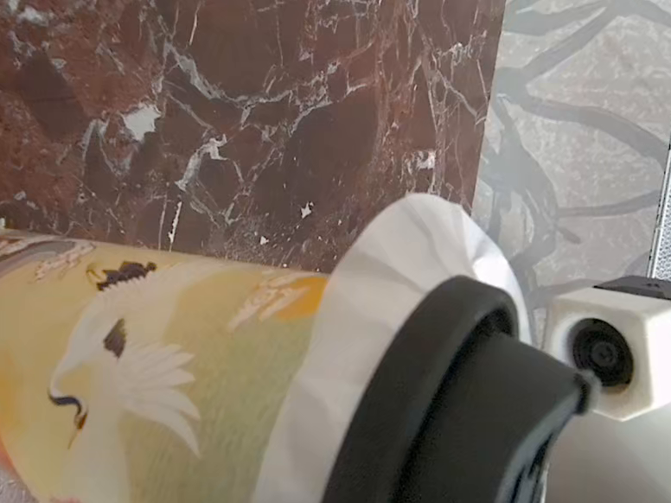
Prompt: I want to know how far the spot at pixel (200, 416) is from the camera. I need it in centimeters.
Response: About 8.9 cm

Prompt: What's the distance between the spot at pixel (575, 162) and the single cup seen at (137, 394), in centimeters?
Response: About 77.4 cm

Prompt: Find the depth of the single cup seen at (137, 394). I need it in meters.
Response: About 0.098 m

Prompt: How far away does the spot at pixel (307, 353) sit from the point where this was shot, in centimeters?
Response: About 8.6 cm

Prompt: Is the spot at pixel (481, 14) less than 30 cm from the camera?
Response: No

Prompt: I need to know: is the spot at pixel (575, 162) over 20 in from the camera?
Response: Yes

